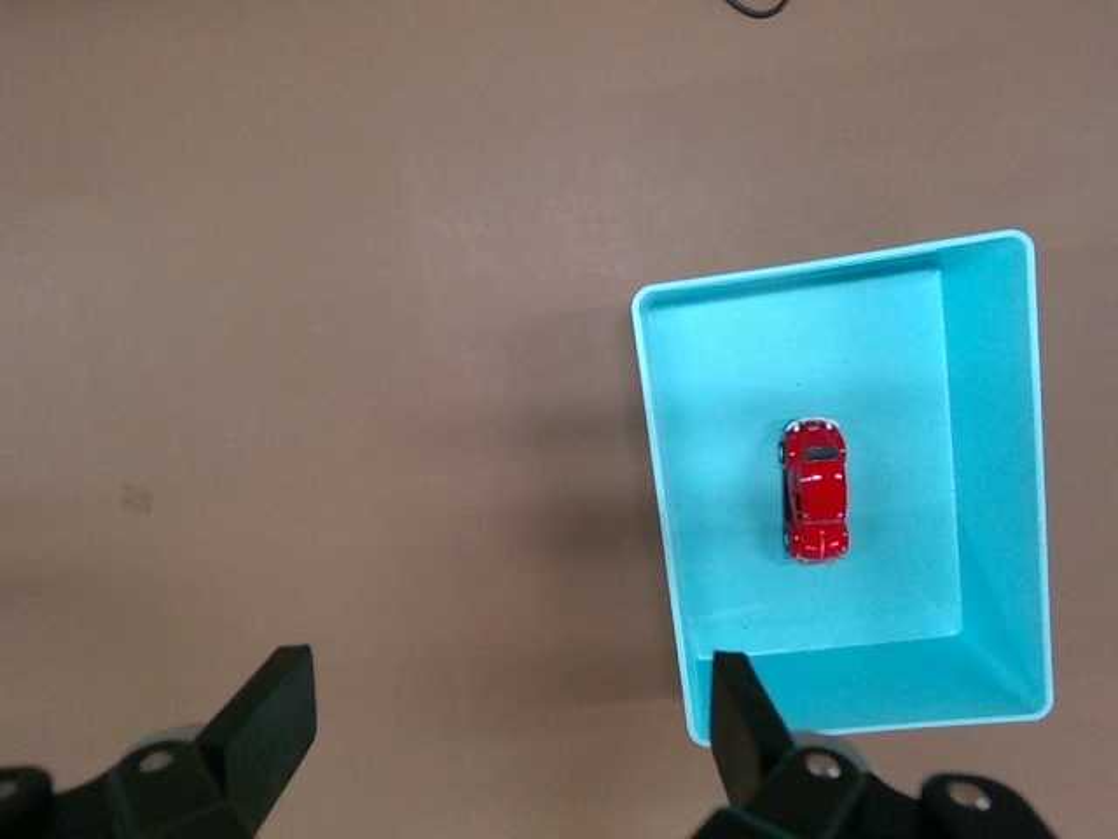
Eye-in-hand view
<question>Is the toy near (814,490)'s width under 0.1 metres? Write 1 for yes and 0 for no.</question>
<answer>1</answer>
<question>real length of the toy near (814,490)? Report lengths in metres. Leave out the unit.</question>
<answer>0.107</answer>
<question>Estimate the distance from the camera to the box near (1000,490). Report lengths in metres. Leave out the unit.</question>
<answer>0.459</answer>
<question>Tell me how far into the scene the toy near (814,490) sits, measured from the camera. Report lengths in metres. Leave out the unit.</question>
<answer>0.495</answer>
